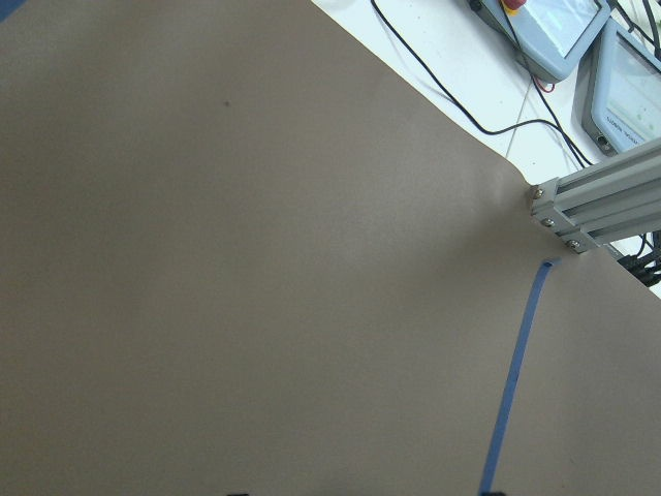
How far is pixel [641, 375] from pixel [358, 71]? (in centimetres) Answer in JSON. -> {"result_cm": 36.8}
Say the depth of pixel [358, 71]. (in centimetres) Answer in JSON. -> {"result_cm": 36.1}
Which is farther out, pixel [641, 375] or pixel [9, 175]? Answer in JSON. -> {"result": "pixel [641, 375]"}
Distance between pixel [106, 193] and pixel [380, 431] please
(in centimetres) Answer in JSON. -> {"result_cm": 21.2}
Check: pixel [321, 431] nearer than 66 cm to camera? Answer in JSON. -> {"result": true}
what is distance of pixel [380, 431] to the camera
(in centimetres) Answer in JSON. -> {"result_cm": 29.9}
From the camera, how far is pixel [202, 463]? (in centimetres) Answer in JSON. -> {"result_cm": 24.8}
